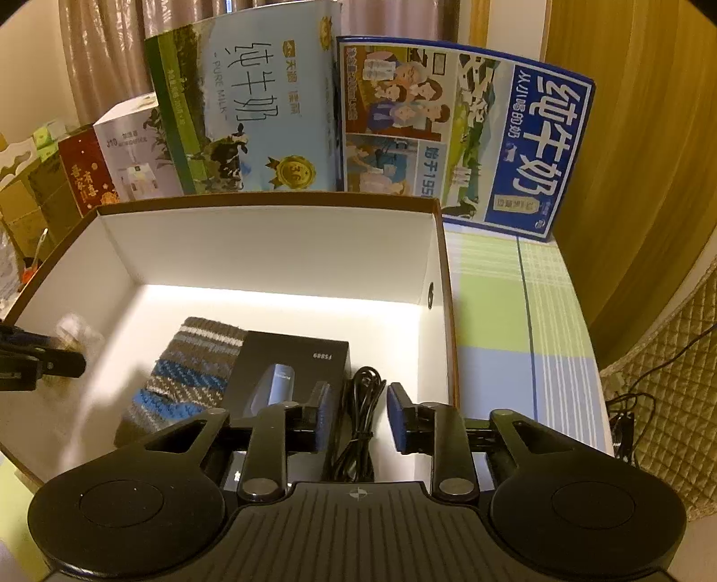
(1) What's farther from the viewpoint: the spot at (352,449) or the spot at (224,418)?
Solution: the spot at (352,449)
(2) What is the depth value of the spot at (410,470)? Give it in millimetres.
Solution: 216 mm
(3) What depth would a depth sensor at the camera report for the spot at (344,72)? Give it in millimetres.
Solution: 293 mm
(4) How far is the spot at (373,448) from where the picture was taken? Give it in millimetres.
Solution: 228 mm
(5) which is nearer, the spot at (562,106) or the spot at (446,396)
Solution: the spot at (446,396)
